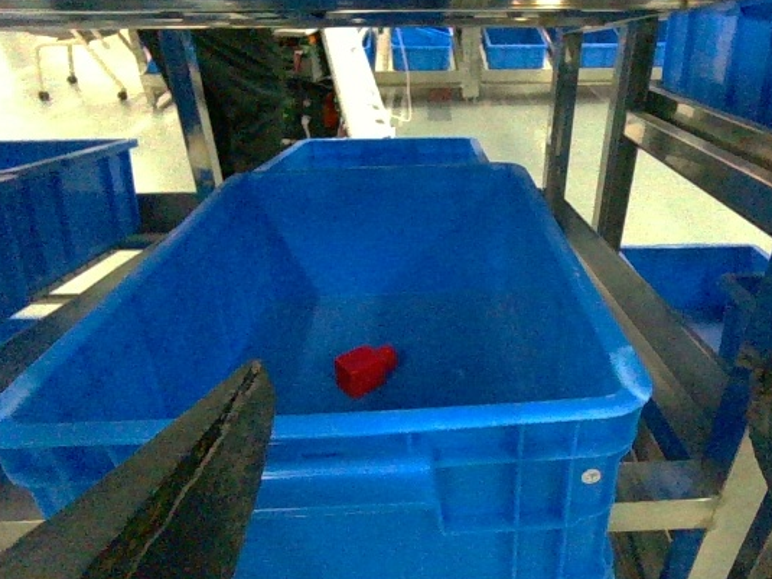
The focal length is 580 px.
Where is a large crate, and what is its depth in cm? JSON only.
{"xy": [462, 480], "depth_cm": 28.3}
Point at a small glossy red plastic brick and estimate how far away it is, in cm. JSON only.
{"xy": [362, 370], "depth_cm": 54.0}
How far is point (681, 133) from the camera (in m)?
0.829
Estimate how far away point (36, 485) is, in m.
0.280
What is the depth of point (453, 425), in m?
0.261
